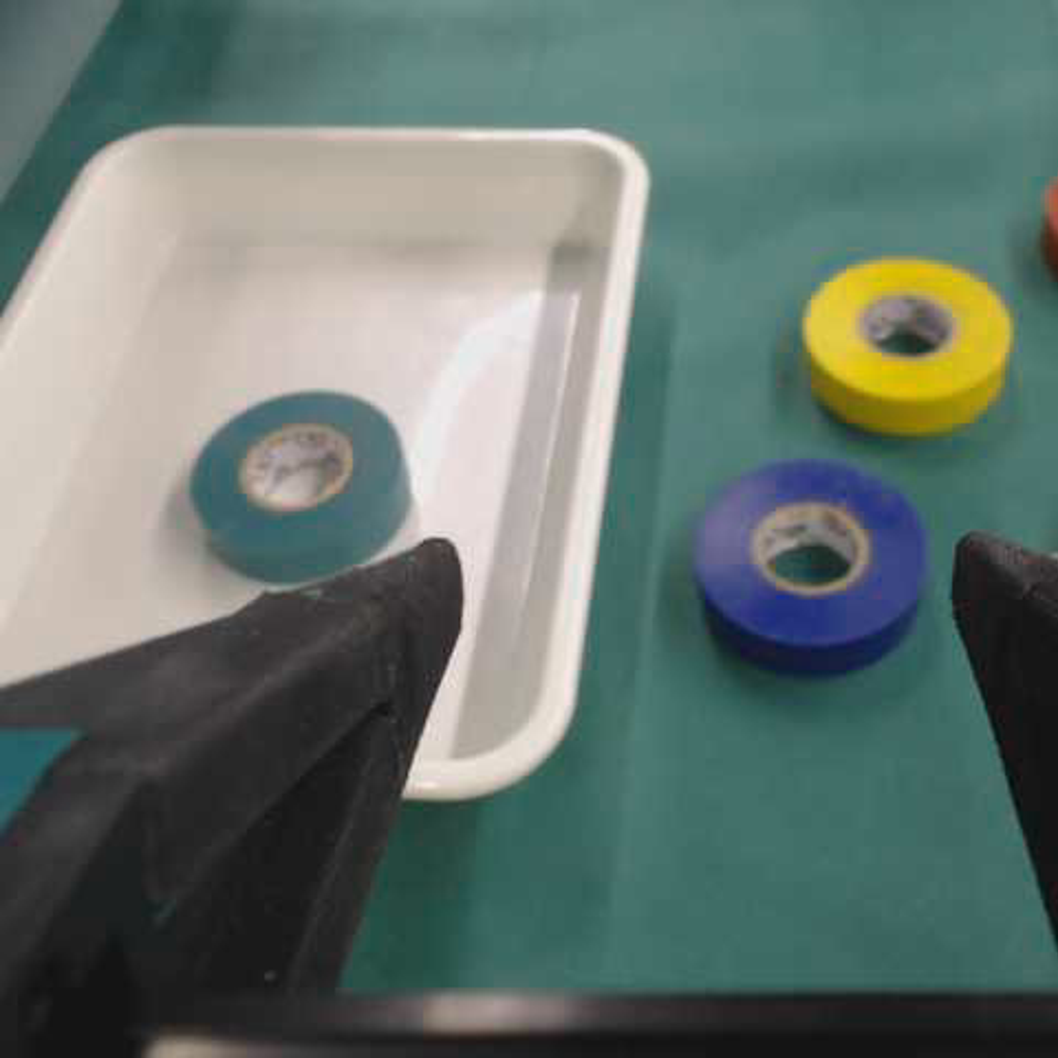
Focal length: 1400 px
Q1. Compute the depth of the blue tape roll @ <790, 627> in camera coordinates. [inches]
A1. Approximately 17.0 inches.

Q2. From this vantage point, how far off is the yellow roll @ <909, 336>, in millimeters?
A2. Roughly 534 millimeters from the viewpoint.

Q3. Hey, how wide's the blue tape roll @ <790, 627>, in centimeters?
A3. Roughly 7.3 centimeters.

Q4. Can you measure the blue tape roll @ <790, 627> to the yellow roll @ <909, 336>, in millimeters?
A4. Estimated: 155 millimeters.

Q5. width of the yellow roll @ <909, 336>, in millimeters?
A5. My estimate is 72 millimeters.

